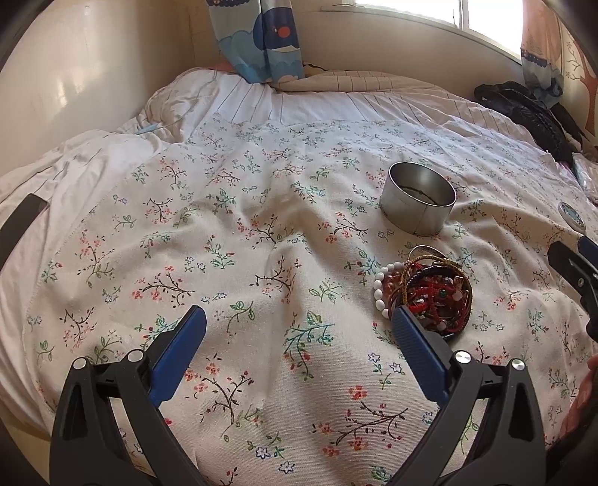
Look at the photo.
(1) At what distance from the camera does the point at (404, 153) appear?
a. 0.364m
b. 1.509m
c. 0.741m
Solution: a
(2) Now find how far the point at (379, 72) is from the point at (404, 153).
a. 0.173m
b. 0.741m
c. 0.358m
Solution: b
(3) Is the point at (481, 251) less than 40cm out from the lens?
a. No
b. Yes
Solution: b
